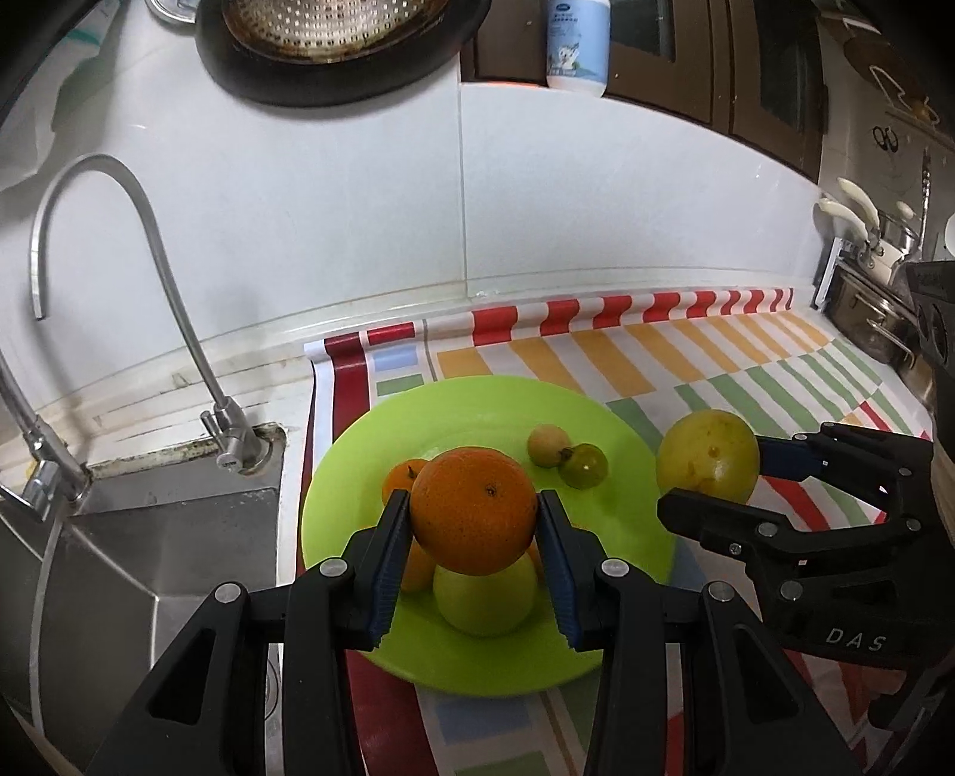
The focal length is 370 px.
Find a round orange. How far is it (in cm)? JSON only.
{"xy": [472, 496], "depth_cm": 9.9}
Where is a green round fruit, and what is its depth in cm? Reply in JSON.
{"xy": [708, 453], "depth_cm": 11.8}
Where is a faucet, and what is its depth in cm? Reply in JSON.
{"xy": [243, 451], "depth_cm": 25.5}
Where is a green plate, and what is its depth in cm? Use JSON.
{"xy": [433, 418], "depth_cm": 26.5}
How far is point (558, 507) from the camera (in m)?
0.106
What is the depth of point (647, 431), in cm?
26.5
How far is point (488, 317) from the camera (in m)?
0.333
